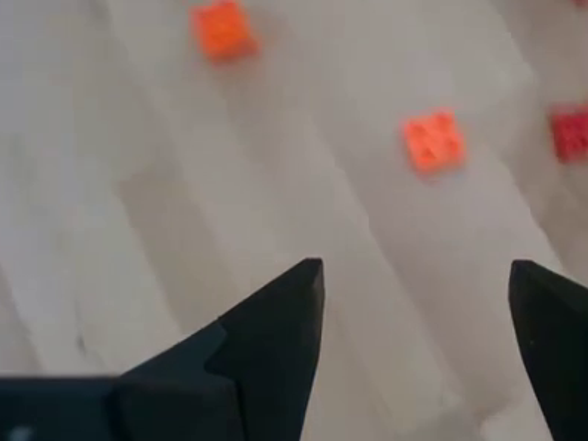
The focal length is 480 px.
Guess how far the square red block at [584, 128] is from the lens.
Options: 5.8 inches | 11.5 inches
11.5 inches
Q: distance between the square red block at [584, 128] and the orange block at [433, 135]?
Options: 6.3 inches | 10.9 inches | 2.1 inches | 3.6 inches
3.6 inches
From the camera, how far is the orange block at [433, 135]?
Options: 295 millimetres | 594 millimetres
295 millimetres
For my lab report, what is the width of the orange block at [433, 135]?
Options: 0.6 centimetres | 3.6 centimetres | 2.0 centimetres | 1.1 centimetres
3.6 centimetres
